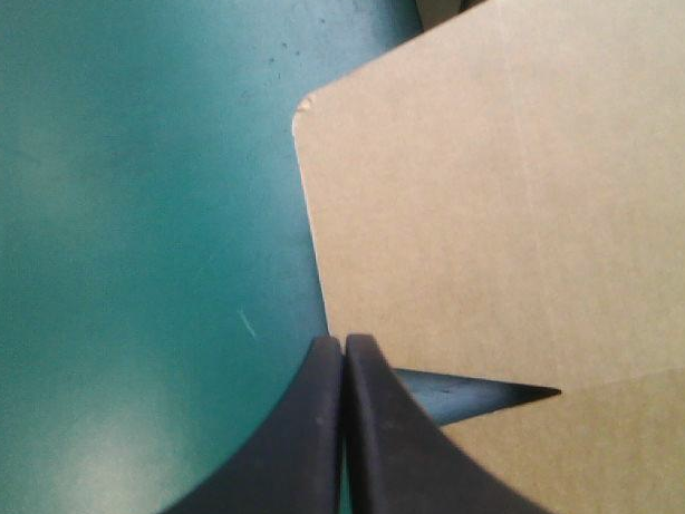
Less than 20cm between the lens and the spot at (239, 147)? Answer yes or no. no
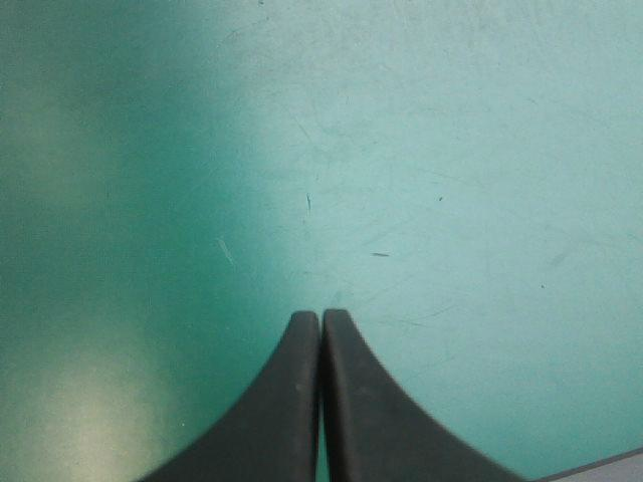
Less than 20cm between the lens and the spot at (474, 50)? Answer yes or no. no
